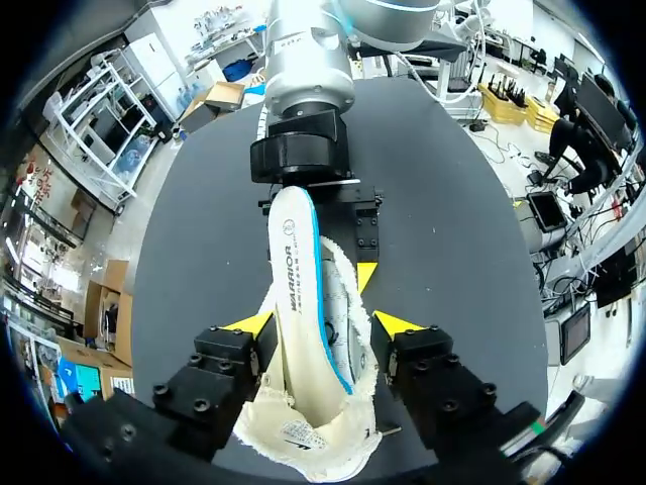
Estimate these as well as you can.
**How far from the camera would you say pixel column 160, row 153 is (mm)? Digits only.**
2210

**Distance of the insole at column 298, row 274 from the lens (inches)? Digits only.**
5.4

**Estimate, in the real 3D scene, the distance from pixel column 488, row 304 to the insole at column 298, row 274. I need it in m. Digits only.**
0.215

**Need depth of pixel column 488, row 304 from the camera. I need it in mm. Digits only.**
182

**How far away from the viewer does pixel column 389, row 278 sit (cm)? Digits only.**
22.3

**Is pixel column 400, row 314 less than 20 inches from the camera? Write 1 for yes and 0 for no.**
1

